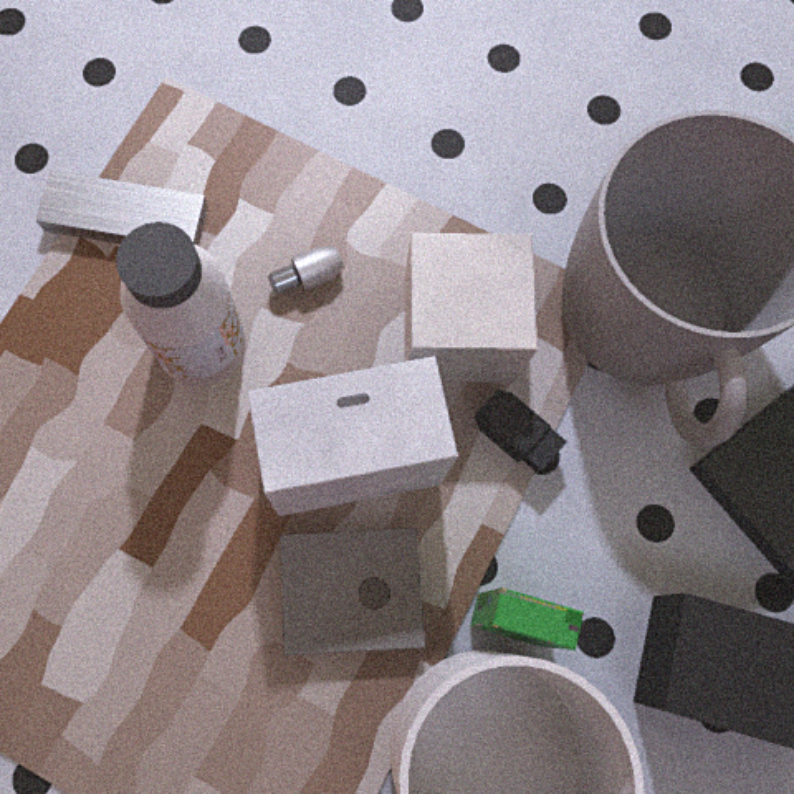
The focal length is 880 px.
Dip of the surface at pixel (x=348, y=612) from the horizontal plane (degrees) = 0
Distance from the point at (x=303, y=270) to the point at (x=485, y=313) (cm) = 9.4
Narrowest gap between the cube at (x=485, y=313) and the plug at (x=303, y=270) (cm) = 3.0
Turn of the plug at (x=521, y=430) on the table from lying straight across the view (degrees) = 41
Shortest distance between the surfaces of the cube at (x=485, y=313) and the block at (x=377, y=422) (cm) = 0.9
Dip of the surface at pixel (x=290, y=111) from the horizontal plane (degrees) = 0
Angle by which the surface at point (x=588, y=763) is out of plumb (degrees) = 1
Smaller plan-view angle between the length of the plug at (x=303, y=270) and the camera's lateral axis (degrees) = 24
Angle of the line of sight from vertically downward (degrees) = 15
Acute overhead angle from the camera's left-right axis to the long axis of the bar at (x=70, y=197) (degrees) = 9
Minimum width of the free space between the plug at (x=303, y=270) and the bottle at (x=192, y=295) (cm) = 2.1
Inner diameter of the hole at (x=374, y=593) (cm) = 1.4
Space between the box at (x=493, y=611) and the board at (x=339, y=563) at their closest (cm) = 2.2
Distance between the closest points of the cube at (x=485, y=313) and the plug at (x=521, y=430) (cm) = 0.7
